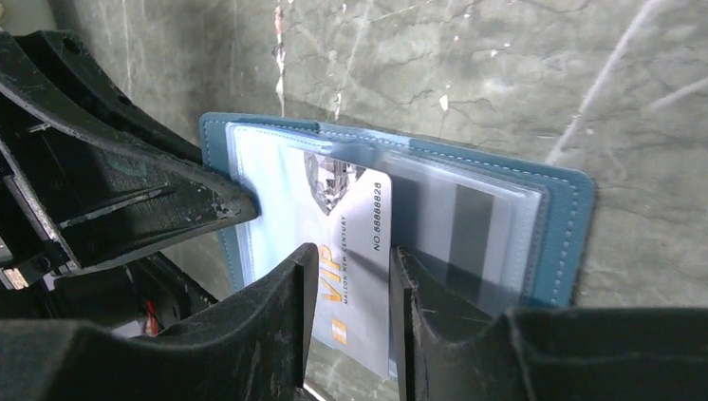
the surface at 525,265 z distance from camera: 12 cm.
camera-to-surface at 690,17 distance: 8 cm.
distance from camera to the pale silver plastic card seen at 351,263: 16 cm.
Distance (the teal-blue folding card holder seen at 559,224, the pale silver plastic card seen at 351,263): 8 cm.
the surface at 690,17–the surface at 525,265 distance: 7 cm.
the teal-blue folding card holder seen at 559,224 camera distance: 11 cm.
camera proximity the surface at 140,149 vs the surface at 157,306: The surface at 140,149.
